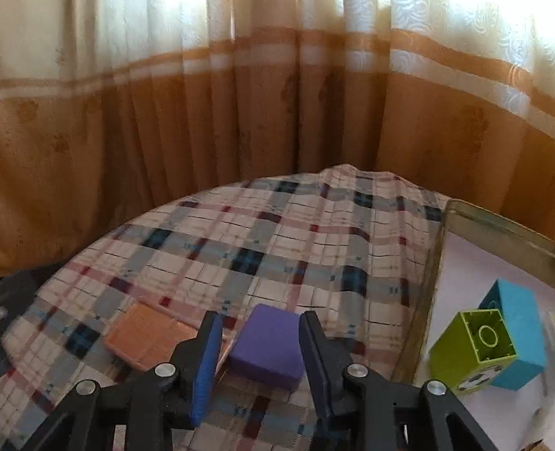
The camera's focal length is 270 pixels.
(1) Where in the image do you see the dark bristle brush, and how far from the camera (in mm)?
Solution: This photo doesn't show any dark bristle brush.
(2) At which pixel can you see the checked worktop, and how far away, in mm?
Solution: x=255, y=254, 208 mm
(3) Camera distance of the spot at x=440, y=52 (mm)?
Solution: 278 mm.
